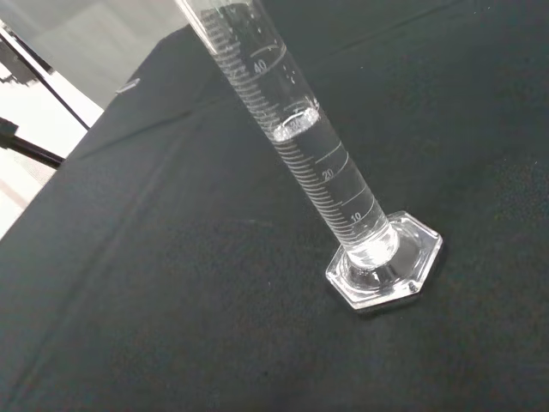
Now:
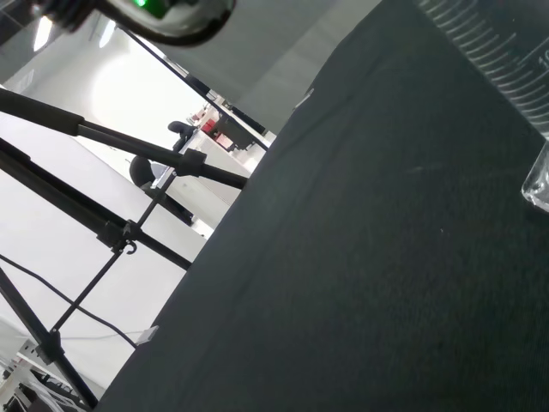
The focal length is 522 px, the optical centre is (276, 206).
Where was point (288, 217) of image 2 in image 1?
[123, 225]
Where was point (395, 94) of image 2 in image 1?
[230, 134]
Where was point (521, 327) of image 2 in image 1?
[318, 368]
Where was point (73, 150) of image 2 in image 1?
out of view
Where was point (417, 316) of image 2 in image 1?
[249, 348]
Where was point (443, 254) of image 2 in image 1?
[269, 303]
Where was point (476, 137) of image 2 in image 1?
[296, 210]
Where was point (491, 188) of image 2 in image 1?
[304, 258]
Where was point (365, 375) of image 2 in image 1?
[209, 389]
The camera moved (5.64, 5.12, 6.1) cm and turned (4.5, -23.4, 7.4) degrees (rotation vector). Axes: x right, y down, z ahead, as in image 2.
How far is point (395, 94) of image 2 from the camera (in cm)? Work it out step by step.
Same point in image 1: (230, 134)
Lens distortion: small
Without the rotation = (230, 134) rotated by (-4.5, 23.4, -7.4) degrees = (441, 166)
Parallax in y = 166 − 94 = 72 px
Pixels from centre = 166 − 206 = -40 px
Depth = (focal length × move down − pixels from centre × move ahead) ÷ parallax = (522 × 5.12 − (-40) × 6.1) ÷ 72 = (2672.64 − (-244)) ÷ 72 = 2916.64 ÷ 72 = 40.5 cm
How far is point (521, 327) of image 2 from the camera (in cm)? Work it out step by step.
Same point in image 1: (318, 368)
Lens distortion: small
Without the rotation = (318, 368) rotated by (-4.5, 23.4, -7.4) degrees = (587, 418)
Parallax in y = 418 − 327 = 91 px
Pixels from centre = 418 − 206 = 212 px
Depth = (focal length × move down − pixels from centre × move ahead) ÷ parallax = (522 × 5.12 − 212 × 6.1) ÷ 91 = (2672.64 − 1293.2) ÷ 91 = 1379.44 ÷ 91 = 15.2 cm
